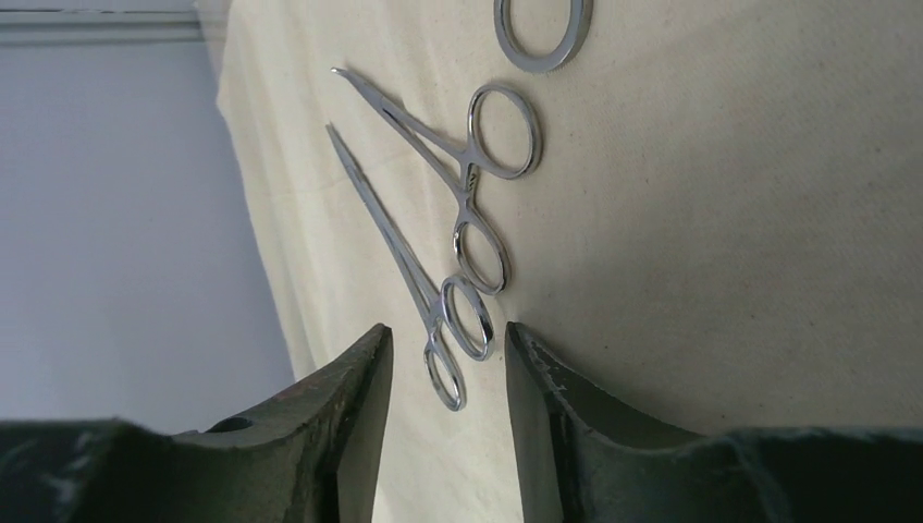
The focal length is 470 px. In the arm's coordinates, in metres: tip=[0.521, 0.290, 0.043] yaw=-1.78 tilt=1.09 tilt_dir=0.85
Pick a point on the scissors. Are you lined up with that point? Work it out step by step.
Scissors: at (472, 157)
Going straight down, the gripper lands at: (482, 319)
Offset right in the image ≈ -0.005 m
Offset up in the image ≈ 0.052 m
Image right, in the arm's axes = (cos(yaw), sin(yaw)) = (cos(-1.78), sin(-1.78)) = (-0.208, -0.978)
Image up, in the arm's axes = (-sin(yaw), cos(yaw)) = (0.978, -0.208)
Move = offset right · image right + offset up · image up = -0.005 · (-0.208, -0.978) + 0.052 · (0.978, -0.208) = (0.052, -0.006) m
Goal = tip + move = (0.521, 0.290) + (0.052, -0.006) = (0.573, 0.284) m
Length of the move = √(0.052² + (-0.006)²) = 0.052 m
Lined up (within 0.02 m)? 0.052 ≥ 0.02, so no
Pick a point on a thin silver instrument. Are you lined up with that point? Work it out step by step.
Thin silver instrument: at (533, 64)
Going straight down, the gripper lands at: (482, 319)
Offset right in the image ≈ 0.021 m
Offset up in the image ≈ 0.078 m
Image right, in the arm's axes = (cos(yaw), sin(yaw)) = (cos(-1.78), sin(-1.78)) = (-0.208, -0.978)
Image up, in the arm's axes = (-sin(yaw), cos(yaw)) = (0.978, -0.208)
Move = offset right · image right + offset up · image up = 0.021 · (-0.208, -0.978) + 0.078 · (0.978, -0.208) = (0.072, -0.037) m
Goal = tip + move = (0.521, 0.290) + (0.072, -0.037) = (0.593, 0.253) m
Length of the move = √(0.072² + (-0.037)²) = 0.081 m
Lined up (within 0.02 m)? 0.081 ≥ 0.02, so no
